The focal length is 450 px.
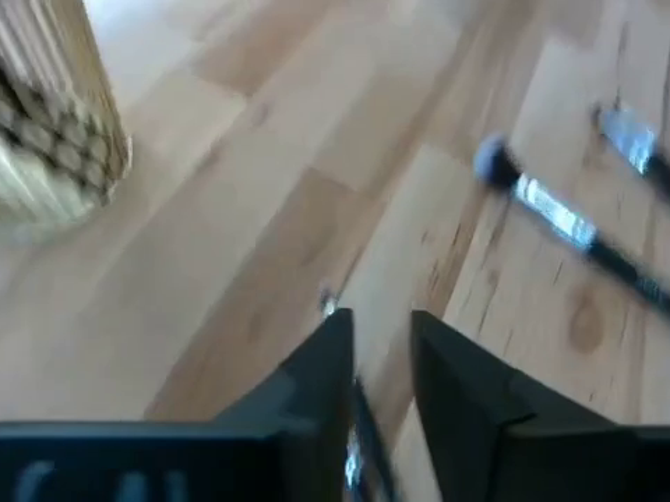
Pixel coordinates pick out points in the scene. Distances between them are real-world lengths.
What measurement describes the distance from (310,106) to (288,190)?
5.4 cm

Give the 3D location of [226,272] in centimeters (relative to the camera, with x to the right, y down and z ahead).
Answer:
(-4.5, 0.9, 18.9)

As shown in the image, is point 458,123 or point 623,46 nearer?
point 458,123

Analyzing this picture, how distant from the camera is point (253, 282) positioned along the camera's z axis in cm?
18.9

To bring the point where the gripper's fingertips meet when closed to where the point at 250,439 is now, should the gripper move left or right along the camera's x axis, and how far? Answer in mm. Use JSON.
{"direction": "left", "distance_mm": 20}

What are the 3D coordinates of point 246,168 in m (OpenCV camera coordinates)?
(-0.041, -0.039, 0.214)

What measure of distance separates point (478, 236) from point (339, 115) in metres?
0.095

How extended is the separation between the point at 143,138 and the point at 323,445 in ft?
0.644

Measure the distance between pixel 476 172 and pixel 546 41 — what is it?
0.452 ft

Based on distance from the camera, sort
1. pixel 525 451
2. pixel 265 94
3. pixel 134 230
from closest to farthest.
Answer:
pixel 525 451 → pixel 134 230 → pixel 265 94

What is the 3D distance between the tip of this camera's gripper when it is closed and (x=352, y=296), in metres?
0.085

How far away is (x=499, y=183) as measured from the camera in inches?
9.13

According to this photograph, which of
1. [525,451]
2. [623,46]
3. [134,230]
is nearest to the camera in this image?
[525,451]

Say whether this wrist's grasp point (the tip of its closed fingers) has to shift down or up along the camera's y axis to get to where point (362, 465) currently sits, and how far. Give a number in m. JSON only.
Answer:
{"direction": "down", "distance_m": 0.057}

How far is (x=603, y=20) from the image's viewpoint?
0.326 m

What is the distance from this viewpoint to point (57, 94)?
155 mm

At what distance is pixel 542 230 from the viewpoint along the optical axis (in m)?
0.228

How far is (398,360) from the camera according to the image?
18.5 cm

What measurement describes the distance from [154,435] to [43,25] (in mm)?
148

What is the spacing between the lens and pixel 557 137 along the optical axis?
0.858 ft

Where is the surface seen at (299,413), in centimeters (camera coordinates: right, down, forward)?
(-0.5, 2.1, 5.9)

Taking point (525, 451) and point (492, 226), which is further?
point (492, 226)

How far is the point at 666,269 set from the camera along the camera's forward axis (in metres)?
0.232

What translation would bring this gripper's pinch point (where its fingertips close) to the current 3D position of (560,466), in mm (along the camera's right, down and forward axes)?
(10, 2, -63)

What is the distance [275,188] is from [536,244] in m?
0.132

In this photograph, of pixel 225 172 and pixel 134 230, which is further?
pixel 225 172

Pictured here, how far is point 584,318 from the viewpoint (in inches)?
8.25
